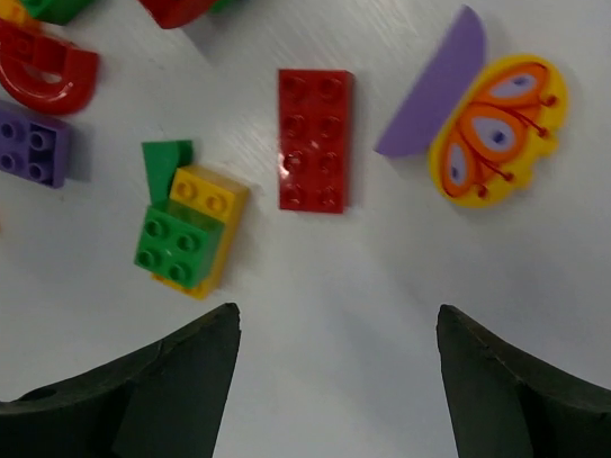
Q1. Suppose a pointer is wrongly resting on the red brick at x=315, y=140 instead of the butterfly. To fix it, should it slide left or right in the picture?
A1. Right

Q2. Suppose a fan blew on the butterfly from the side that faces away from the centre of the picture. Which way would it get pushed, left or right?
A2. Left

